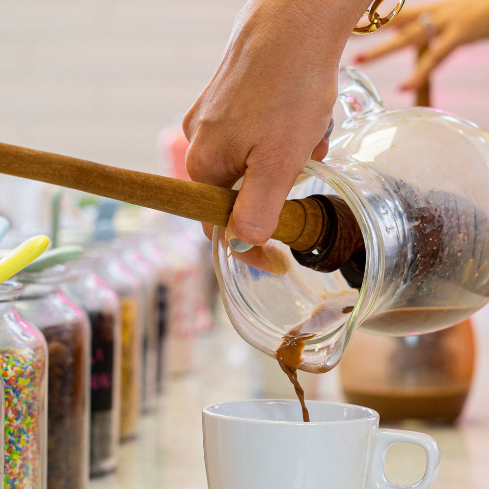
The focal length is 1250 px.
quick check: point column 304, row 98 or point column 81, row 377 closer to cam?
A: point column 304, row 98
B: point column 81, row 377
A
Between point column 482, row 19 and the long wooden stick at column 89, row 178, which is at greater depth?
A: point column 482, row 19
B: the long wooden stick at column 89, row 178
A
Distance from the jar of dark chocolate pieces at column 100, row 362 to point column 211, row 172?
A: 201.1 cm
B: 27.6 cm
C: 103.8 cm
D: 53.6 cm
B
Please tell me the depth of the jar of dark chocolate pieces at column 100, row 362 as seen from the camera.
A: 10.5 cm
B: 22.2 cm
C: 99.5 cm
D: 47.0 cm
C
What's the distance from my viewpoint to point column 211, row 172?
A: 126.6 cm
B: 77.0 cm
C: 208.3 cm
B
